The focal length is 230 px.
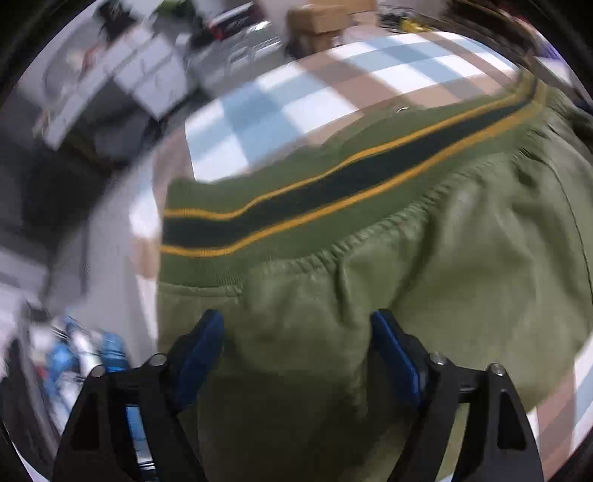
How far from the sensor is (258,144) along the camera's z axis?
29.4cm

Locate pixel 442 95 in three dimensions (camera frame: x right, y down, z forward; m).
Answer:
(0.211, -0.216, 0.237)

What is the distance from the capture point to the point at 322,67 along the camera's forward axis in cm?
31.8

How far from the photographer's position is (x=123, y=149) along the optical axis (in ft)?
3.951

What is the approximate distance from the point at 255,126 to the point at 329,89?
125 millimetres

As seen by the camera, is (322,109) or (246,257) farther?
(322,109)

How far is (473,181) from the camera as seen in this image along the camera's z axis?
149mm

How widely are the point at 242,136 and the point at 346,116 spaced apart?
15.2 centimetres

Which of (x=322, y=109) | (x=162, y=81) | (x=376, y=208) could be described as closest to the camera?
(x=376, y=208)

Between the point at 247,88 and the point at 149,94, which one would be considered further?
the point at 149,94

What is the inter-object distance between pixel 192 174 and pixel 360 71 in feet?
1.034

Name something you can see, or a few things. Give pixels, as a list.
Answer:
- case (243, 50)

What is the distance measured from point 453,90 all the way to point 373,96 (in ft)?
0.448

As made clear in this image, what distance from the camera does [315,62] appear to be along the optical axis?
329 millimetres

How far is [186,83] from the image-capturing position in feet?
3.526

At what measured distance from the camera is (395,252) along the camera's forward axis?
15.2 cm

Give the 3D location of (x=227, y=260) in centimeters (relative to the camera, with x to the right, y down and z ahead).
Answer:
(-5.8, 1.6, 18.5)

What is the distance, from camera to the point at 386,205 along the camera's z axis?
0.164 meters
